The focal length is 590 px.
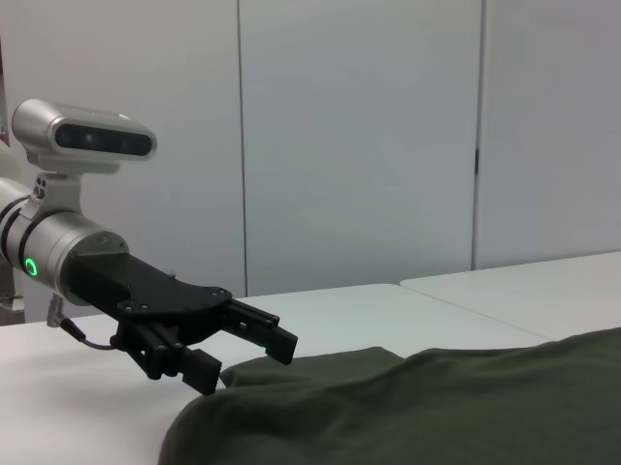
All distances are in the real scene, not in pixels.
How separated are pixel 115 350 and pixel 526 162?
776 mm

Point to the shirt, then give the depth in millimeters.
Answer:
(437,408), 450 millimeters

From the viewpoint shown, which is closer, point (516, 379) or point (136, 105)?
point (516, 379)

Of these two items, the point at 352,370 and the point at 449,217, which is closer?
the point at 352,370

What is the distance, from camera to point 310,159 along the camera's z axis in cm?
102.2

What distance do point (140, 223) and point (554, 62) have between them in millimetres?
780

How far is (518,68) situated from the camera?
1.02 meters

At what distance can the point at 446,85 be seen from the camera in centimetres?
100.5

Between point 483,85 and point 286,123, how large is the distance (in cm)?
34.3

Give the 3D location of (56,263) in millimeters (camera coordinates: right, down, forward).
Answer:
(-191, 20, 438)

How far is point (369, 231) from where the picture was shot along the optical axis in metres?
1.04

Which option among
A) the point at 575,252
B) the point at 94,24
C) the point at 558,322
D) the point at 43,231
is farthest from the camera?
the point at 575,252

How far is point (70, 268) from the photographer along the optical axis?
0.44 m

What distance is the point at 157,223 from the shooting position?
1.04 metres

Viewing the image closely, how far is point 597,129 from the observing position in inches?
43.45

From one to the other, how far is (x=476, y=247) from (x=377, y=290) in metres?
0.26

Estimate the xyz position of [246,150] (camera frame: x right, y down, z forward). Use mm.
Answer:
(-121, -149, 1028)

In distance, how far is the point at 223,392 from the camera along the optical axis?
45.4cm
